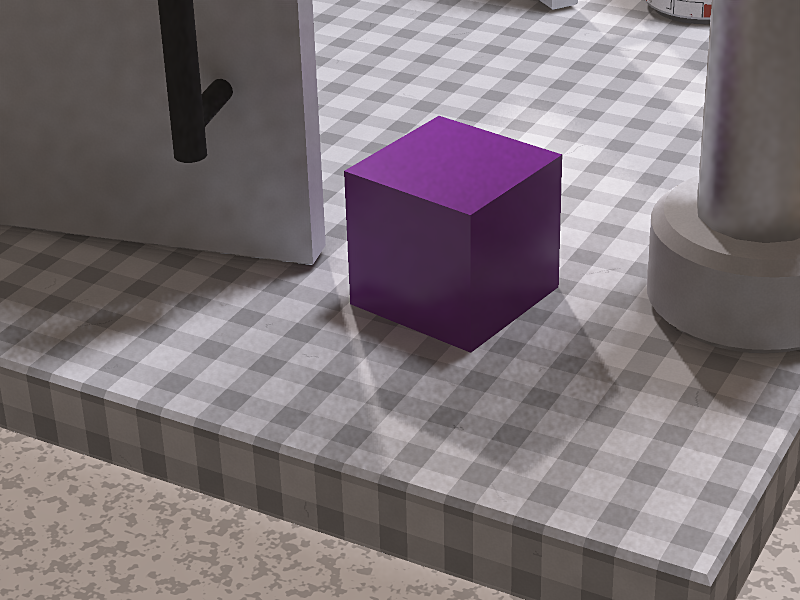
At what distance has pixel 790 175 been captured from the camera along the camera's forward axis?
1.755ft

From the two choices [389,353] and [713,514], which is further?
[389,353]

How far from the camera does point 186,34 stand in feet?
1.75

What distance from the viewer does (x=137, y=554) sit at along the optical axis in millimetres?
1463

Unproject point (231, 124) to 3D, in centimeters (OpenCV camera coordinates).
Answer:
(-5.7, -6.0, 58.6)

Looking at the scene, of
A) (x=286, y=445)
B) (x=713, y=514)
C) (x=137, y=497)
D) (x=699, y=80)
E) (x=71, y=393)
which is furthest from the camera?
(x=137, y=497)

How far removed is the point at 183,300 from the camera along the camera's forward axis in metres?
0.59

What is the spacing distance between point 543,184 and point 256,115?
10.0cm

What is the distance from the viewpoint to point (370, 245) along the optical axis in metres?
0.57

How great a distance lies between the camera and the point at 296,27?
22.02 inches

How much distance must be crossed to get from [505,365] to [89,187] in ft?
0.56

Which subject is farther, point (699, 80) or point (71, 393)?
point (699, 80)

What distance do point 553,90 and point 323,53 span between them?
0.358 feet

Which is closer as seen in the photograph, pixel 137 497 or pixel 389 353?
pixel 389 353

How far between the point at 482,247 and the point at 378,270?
0.04 meters

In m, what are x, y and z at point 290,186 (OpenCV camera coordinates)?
(-0.038, -0.039, 0.592)

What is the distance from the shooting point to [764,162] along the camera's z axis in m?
0.53

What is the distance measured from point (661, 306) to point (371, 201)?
0.334ft

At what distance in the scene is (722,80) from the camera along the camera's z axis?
52.8 cm

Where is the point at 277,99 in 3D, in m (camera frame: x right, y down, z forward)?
(-0.041, -0.067, 0.575)

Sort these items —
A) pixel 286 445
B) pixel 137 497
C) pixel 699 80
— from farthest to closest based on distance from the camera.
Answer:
pixel 137 497, pixel 699 80, pixel 286 445

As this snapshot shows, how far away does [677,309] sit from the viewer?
55.9 cm
